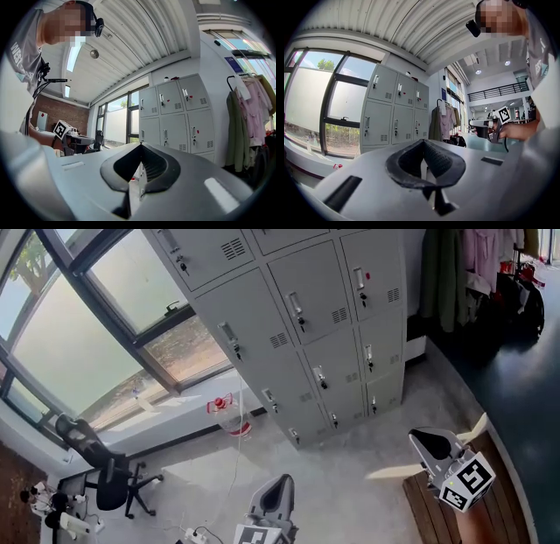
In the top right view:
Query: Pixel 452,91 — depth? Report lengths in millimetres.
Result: 3478 mm.
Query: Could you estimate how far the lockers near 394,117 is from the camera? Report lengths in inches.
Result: 27.1 in.
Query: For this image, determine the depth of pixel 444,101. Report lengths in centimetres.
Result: 182.2 cm.
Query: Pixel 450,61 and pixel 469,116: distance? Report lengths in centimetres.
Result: 514.3 cm.
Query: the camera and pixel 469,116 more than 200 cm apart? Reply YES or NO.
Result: YES.
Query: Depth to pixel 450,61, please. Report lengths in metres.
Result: 1.370 m.
